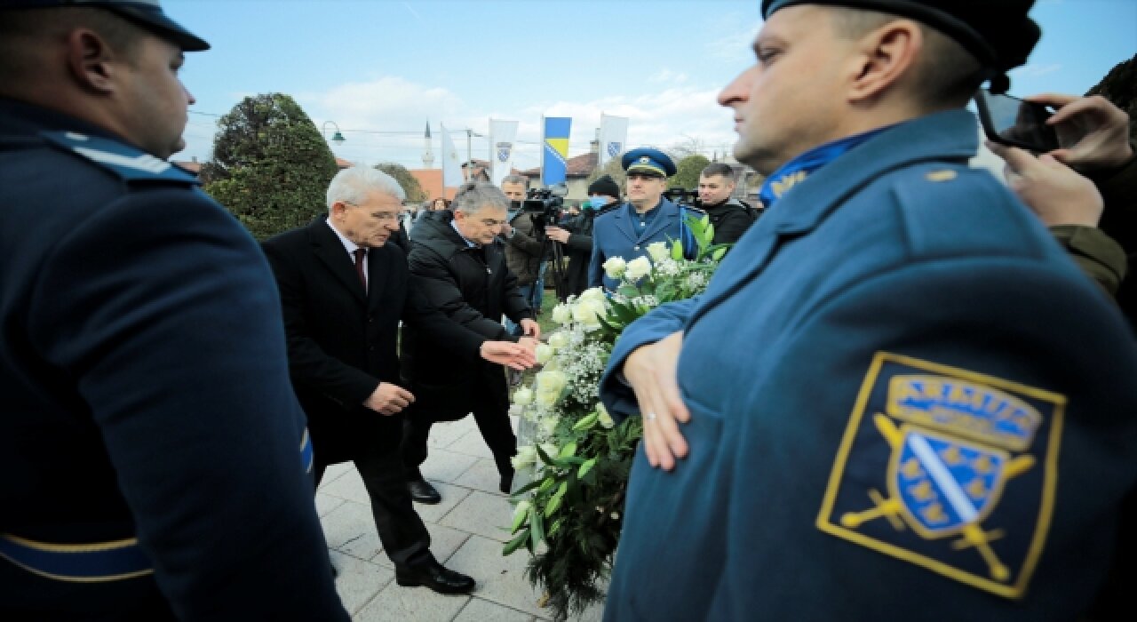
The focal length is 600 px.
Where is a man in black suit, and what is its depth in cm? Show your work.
Pixel: (361, 354)
Edge pixels: (334, 179), (409, 582)
Size in the image = sqrt((409 - 334)**2 + (582 - 179)**2) = 410 px
Real size ~ 139.9 cm
Depth = focal length * real size / size in the image = 600 * 139.9 / 410 = 204.7 cm
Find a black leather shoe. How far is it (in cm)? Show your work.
Pixel: (434, 579)
Edge pixels: (394, 573), (473, 584)
Size in the image = sqrt((473 - 394)**2 + (584 - 573)**2) = 80 px
Real size ~ 28.3 cm
Depth = focal length * real size / size in the image = 600 * 28.3 / 80 = 212.2 cm
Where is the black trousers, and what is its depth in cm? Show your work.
Pixel: (389, 500)
Edge pixels: (377, 415), (417, 565)
Size in the image = sqrt((417 - 377)**2 + (565 - 415)**2) = 155 px
Real size ~ 54.6 cm
Depth = focal length * real size / size in the image = 600 * 54.6 / 155 = 211.4 cm
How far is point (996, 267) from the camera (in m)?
0.619
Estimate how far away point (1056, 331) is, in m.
0.613
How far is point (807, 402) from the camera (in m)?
0.683
